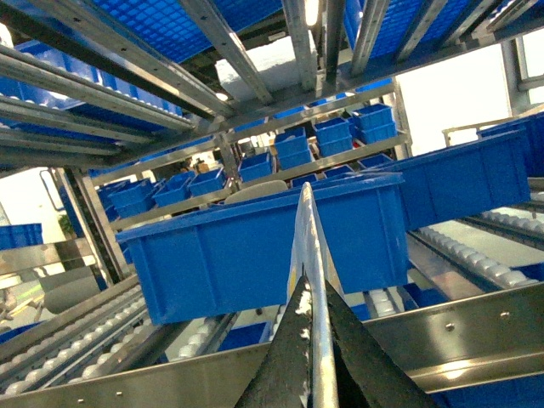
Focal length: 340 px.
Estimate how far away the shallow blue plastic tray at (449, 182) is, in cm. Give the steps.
True size ≈ 16.2 cm
Opposite edges: (441, 150), (458, 216)
Apparent size = √((458 − 441)² + (216 − 150)²) = 68 px
Depth = focal length × true size ÷ apparent size = 340 × 16.2 ÷ 68 = 81.0 cm
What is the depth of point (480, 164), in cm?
78.0
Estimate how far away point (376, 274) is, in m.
0.53
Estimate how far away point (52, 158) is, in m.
1.02
